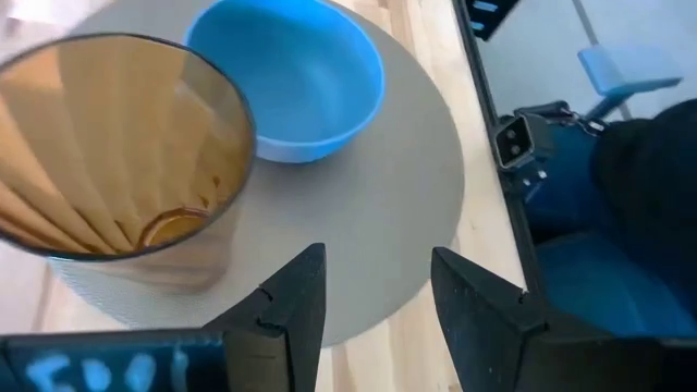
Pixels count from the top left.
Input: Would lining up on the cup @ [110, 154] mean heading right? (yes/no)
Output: No.
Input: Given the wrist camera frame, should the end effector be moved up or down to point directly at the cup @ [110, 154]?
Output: Up.
